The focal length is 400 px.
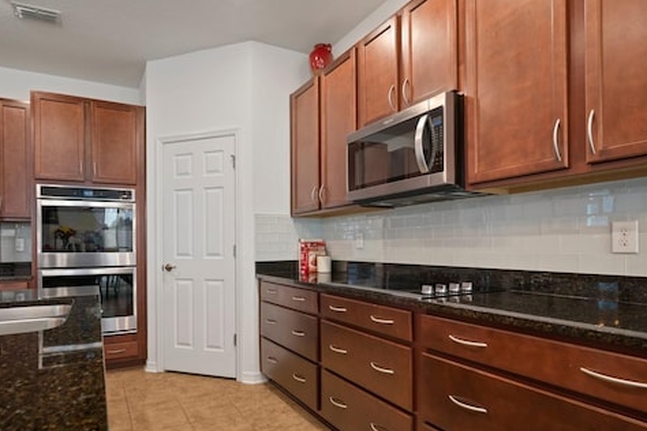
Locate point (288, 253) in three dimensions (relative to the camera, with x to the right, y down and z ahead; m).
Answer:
(-0.31, 0.33, 3.39)

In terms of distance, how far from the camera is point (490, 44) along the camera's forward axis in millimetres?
1828

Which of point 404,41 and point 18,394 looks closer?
point 18,394

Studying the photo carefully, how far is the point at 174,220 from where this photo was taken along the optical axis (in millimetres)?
3396

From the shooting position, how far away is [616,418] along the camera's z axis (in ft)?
3.54

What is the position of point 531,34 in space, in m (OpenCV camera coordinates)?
(0.79, -0.69, 1.67)

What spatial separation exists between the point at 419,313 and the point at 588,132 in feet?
2.87

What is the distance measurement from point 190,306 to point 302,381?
132 cm

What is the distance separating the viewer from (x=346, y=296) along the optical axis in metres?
2.14

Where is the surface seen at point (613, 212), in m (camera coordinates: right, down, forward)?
(1.13, -0.01, 1.69)

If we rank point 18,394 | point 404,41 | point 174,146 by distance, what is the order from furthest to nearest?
point 174,146
point 404,41
point 18,394

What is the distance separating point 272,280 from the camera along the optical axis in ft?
9.73

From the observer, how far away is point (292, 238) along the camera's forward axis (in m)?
3.42

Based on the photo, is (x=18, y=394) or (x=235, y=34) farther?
(x=235, y=34)

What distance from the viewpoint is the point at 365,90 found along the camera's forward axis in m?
2.57

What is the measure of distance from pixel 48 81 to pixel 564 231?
14.5ft

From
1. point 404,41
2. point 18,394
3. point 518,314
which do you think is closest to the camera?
point 18,394

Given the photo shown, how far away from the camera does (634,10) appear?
1395 millimetres

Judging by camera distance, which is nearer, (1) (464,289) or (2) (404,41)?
(1) (464,289)

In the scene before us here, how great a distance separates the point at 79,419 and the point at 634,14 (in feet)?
5.91

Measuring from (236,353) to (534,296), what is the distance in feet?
7.44

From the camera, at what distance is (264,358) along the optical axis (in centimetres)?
308

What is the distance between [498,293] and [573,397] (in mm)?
725
